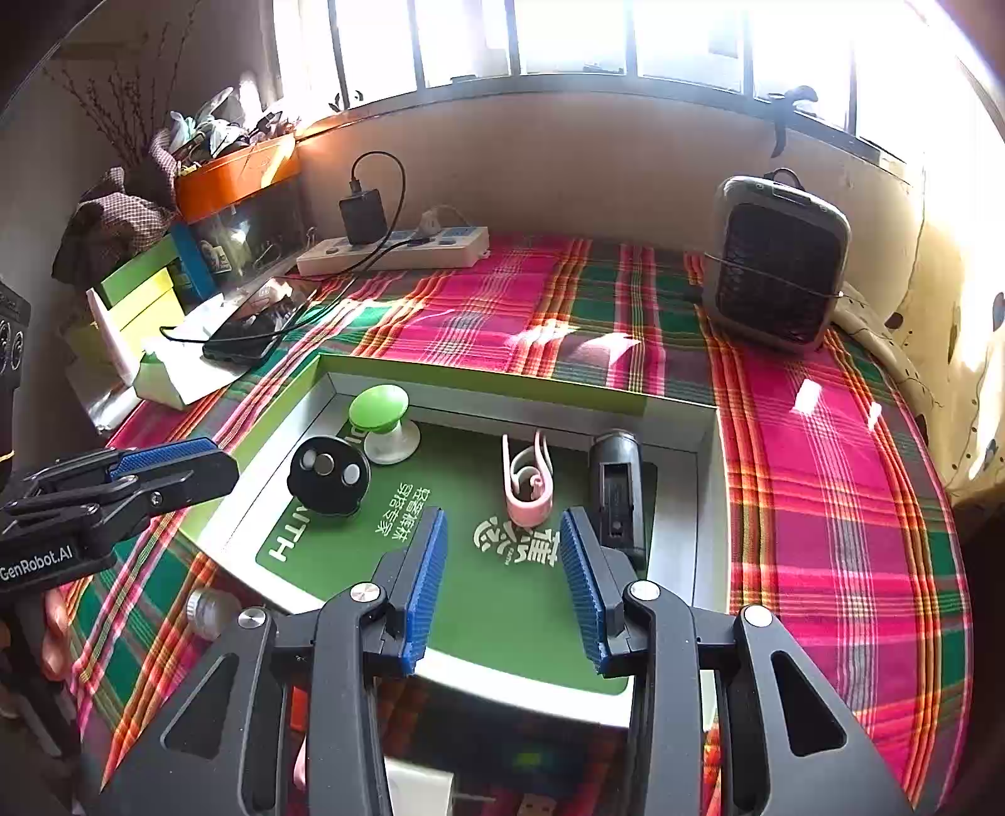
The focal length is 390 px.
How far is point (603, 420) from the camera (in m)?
0.20
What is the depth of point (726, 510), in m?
0.13
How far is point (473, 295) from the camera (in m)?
0.34
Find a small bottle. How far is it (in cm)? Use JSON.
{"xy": [211, 610], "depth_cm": 12.4}
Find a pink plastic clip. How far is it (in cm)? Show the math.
Pixel: (525, 514)
Opposite edges: (503, 482), (551, 477)
Apparent size = sqrt((551 - 503)^2 + (482 - 477)^2) = 48 px
Physical size ≈ 2.2 cm
Distance = focal length * physical size / apparent size = 390 * 2.2 / 48 = 17.9 cm
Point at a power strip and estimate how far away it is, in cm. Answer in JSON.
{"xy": [455, 247], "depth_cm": 38.4}
